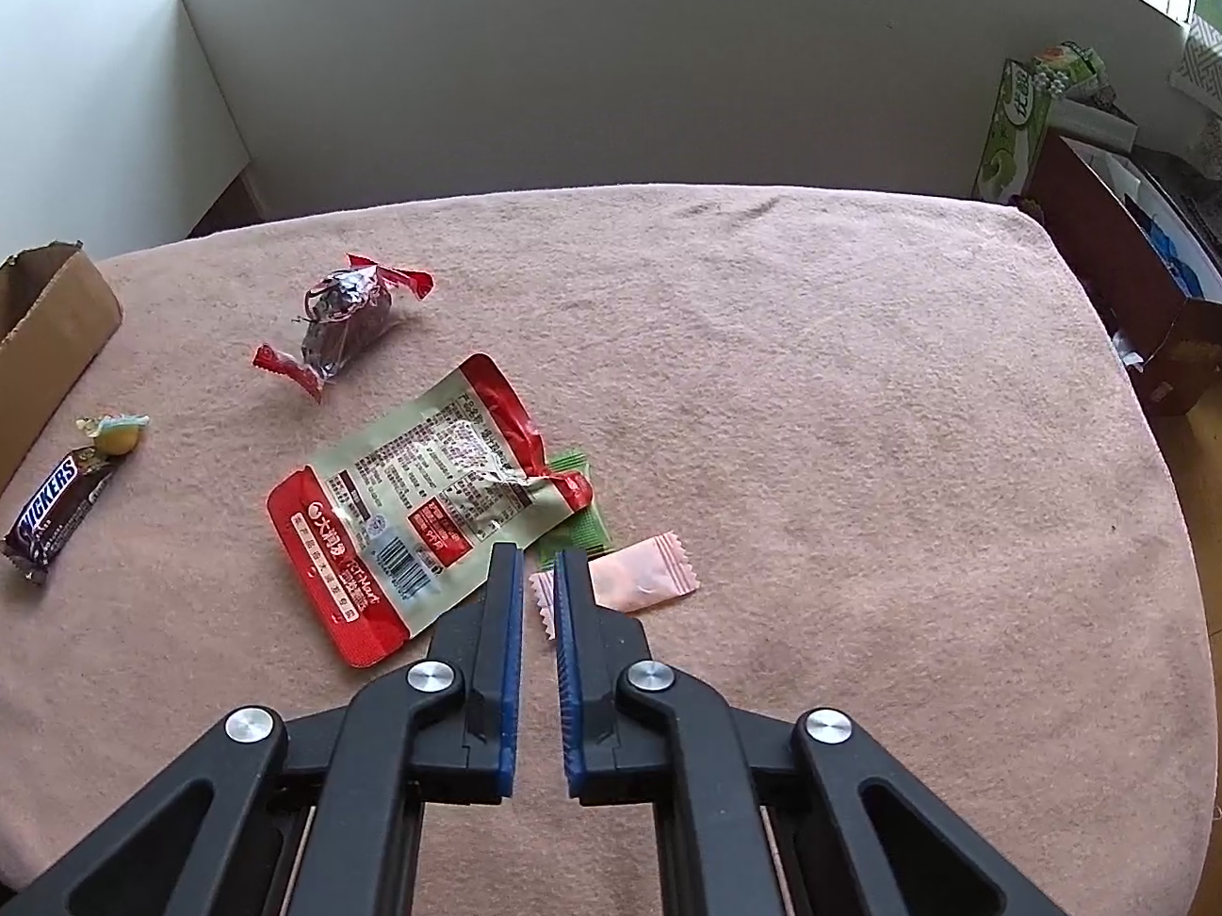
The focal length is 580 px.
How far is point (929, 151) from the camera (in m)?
0.616
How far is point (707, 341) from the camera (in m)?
0.231
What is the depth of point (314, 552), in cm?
18.7
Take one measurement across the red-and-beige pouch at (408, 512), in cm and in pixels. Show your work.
Actual size ~ 9.9 cm
Endpoints: (307, 590), (531, 419)
Size in the image = sqrt((531 - 307)**2 + (590 - 419)**2) = 282 px
